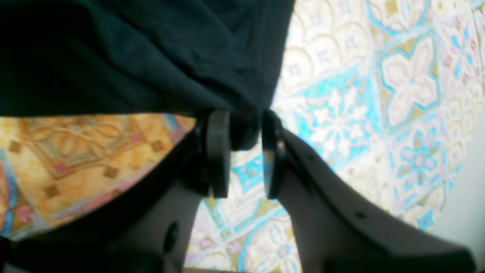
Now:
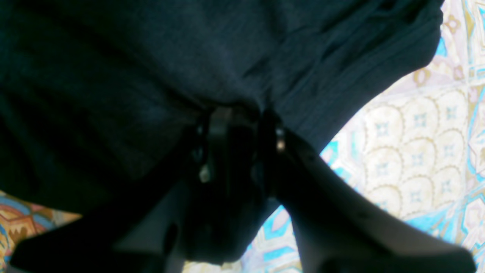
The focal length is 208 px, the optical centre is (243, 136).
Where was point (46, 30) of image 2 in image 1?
out of view
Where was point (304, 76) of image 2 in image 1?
out of view
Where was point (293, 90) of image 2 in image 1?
out of view
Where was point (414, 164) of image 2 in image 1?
[313, 23]
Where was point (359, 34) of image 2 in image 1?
out of view
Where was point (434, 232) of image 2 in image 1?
[351, 89]
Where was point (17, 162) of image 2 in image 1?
out of view
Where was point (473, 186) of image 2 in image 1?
[377, 40]
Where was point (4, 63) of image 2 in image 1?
out of view
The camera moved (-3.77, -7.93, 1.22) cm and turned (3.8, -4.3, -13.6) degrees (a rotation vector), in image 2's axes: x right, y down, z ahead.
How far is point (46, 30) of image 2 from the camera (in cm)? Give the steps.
Match in image 1: out of view, so can't triangulate
Depth ≈ 9.0 cm
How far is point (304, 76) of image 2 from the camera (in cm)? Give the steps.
Match in image 1: out of view, so can't triangulate
Depth ≈ 11.0 cm
